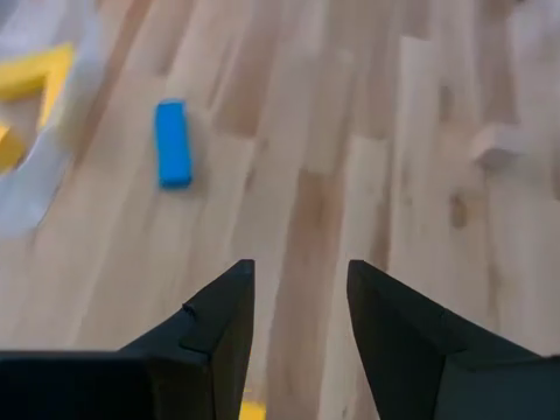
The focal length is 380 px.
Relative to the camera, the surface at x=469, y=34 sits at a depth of 434 mm.
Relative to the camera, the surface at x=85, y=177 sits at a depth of 303 mm.
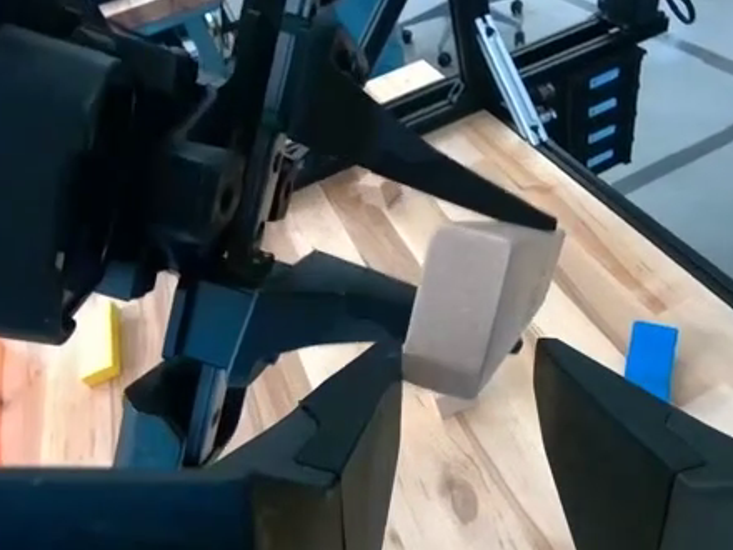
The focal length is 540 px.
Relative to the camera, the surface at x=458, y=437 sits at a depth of 375 mm.
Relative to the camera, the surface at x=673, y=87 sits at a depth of 1983 mm.
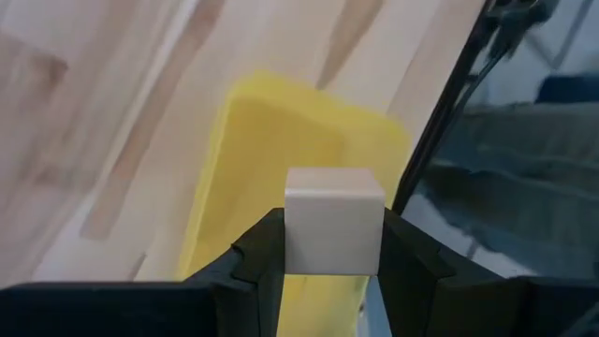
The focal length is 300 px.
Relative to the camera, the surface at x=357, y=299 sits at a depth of 230 mm.
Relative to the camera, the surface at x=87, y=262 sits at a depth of 201 mm.
